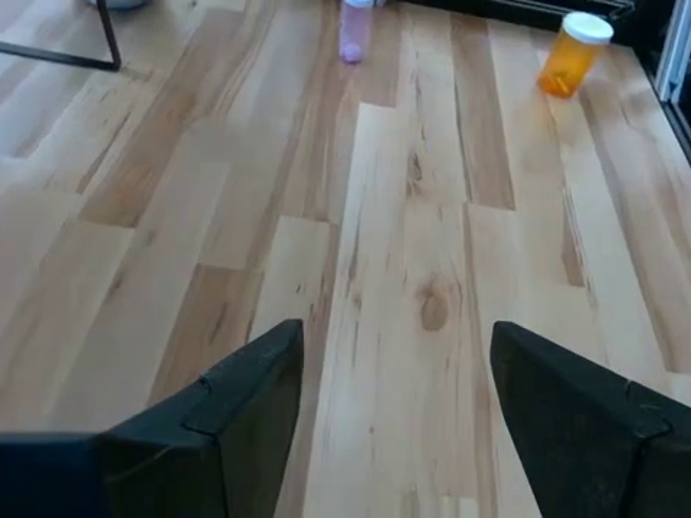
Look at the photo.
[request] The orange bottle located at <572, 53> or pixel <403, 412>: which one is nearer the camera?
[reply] Pixel <403, 412>
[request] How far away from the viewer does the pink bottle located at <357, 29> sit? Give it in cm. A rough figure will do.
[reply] 43 cm
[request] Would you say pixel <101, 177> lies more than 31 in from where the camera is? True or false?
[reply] False
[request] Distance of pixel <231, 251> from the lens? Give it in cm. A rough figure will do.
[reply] 31 cm
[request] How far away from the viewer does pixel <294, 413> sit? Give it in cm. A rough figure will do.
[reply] 10 cm
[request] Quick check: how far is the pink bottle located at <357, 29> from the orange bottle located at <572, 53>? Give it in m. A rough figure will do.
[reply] 0.21 m
